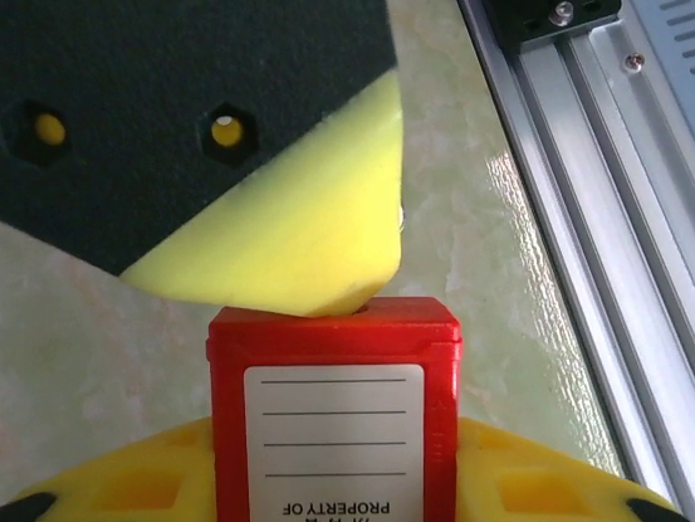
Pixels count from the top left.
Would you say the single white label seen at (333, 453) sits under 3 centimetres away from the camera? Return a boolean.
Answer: false
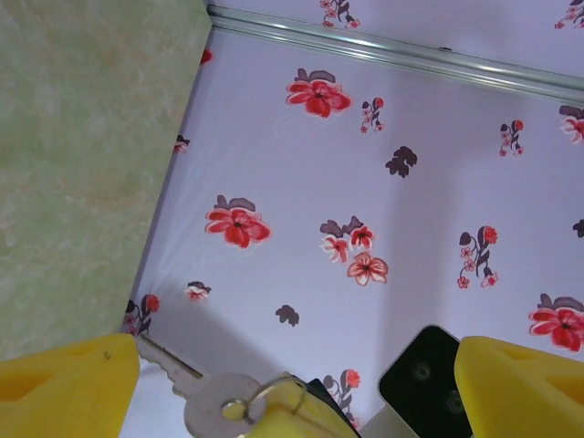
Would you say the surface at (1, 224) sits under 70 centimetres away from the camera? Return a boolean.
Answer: true
